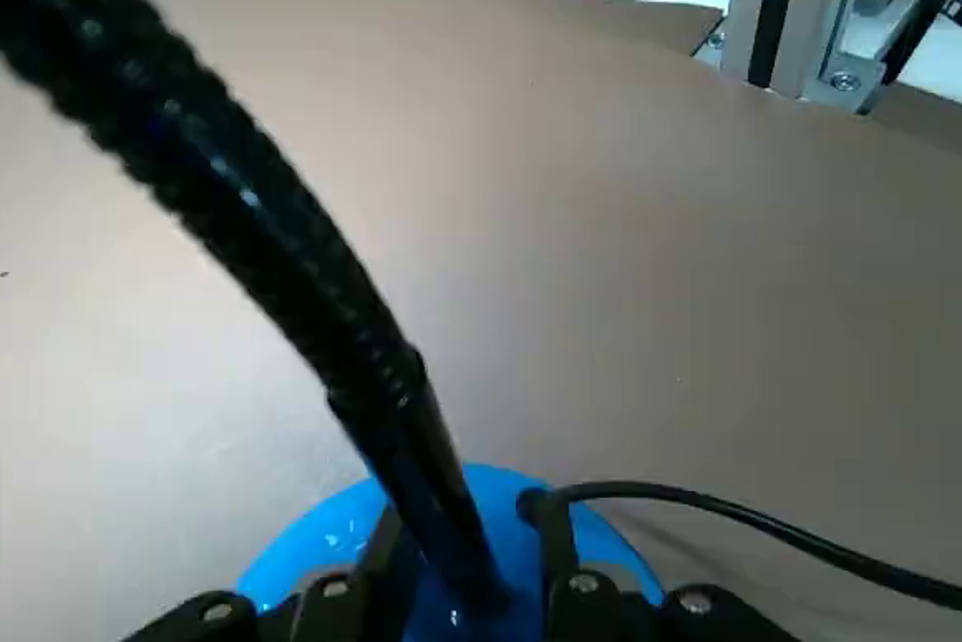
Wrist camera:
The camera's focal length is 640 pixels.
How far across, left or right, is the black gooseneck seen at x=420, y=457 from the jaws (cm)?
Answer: 0.3 centimetres left
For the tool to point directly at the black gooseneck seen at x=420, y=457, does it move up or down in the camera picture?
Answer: up
